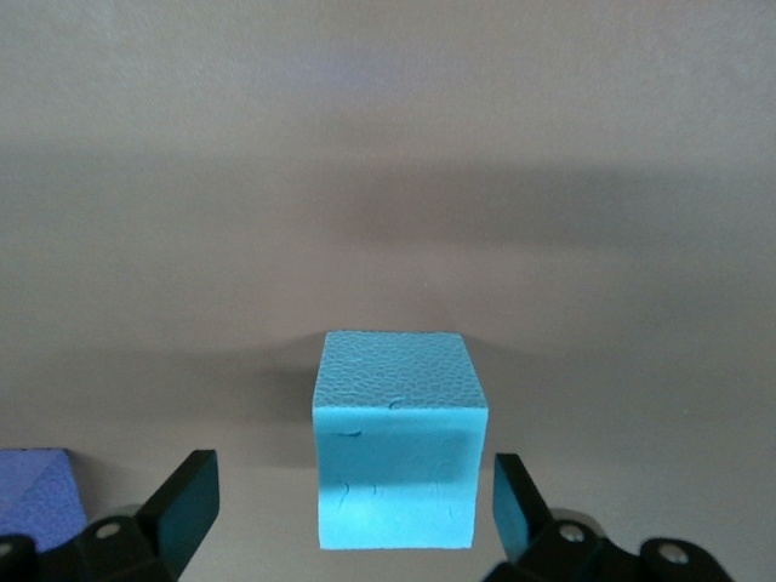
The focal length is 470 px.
What's the sideways correction so the jaws line up with the blue block near <398, 443> in millimetres? Leave out the unit. Use signs: + is right. 13
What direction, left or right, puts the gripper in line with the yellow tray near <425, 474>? No yellow tray in view.
